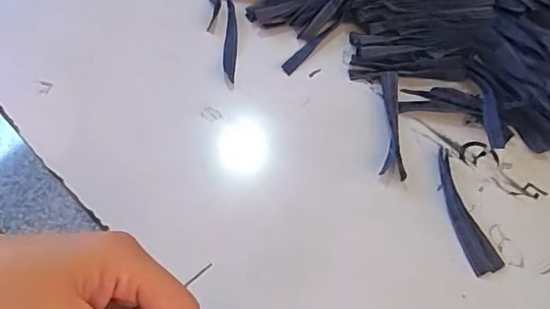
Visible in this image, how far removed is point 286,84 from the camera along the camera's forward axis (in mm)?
393

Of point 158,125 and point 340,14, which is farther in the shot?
point 340,14

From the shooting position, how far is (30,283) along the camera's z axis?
0.22 meters

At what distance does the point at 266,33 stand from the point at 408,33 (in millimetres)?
114

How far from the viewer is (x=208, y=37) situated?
0.42 meters

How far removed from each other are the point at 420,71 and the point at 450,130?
0.05m

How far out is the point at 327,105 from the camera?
1.254 feet

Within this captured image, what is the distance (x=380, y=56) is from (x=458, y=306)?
19.3 centimetres

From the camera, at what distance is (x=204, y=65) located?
0.40 meters

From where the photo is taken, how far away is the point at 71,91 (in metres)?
0.39

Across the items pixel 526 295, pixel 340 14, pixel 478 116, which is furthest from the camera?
pixel 340 14

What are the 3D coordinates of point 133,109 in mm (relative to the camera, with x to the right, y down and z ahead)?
(-106, -34, 381)

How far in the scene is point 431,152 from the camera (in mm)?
360

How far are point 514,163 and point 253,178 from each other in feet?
0.61

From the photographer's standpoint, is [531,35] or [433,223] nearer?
[433,223]

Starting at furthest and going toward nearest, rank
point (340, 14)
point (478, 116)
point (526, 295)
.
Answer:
point (340, 14) > point (478, 116) > point (526, 295)

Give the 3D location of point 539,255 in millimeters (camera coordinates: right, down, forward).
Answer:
(171, 65, 326)

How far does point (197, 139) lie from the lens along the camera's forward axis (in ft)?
1.22

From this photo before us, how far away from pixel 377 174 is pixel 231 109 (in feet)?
0.39

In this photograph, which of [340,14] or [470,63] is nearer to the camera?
[470,63]

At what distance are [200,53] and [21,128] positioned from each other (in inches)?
5.67

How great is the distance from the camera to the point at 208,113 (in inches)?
14.96

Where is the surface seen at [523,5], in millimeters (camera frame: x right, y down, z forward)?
(201, -120, 409)
